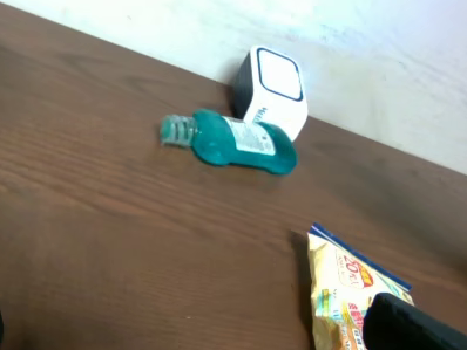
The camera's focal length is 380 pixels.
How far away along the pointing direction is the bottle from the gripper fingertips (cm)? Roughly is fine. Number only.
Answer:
33
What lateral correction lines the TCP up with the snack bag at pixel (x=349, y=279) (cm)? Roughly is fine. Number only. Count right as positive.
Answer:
+14
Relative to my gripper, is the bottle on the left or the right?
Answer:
right
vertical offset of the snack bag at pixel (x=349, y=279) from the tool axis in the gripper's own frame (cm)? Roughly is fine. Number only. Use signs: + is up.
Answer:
-14
